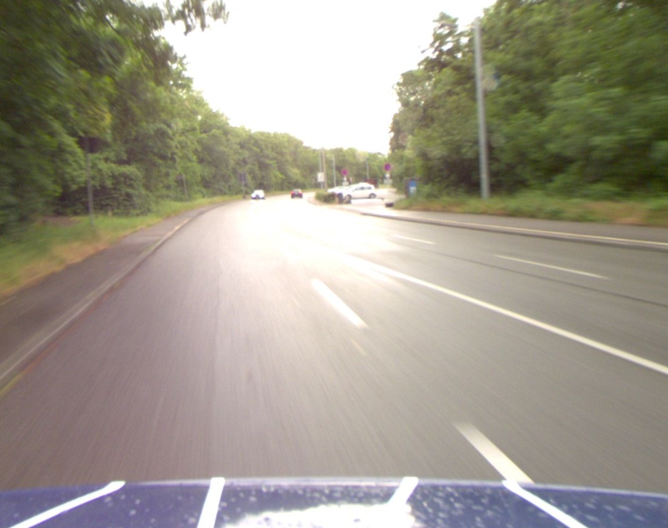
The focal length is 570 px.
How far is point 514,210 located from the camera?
77.2ft

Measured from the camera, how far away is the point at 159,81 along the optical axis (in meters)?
14.7

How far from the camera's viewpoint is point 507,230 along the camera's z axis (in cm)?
1955

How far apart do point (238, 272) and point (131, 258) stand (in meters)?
3.10

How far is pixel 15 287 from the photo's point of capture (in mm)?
8023

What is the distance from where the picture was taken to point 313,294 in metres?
9.03

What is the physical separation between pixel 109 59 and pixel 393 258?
7.39 meters

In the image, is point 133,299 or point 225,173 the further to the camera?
point 225,173

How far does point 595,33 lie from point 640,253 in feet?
42.9

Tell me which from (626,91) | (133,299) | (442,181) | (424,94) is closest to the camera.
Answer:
(133,299)

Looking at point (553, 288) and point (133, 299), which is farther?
point (553, 288)

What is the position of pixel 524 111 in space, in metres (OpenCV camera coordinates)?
(7.65, -6.47, 25.40)

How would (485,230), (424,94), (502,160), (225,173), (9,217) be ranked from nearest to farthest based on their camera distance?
1. (9,217)
2. (485,230)
3. (502,160)
4. (424,94)
5. (225,173)

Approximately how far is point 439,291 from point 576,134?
17.1 m

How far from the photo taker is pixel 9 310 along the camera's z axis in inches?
279

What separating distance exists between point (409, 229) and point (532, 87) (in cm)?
1093

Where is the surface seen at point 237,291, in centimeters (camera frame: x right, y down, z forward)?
(-162, 44, 916)

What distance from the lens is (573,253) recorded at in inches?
566

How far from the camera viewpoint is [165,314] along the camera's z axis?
7.52m

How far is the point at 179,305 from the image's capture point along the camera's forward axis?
26.4ft

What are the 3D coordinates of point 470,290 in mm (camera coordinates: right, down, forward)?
(1939, 356, 9392)

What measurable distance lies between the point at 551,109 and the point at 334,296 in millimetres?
21369

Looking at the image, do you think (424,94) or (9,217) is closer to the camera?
(9,217)
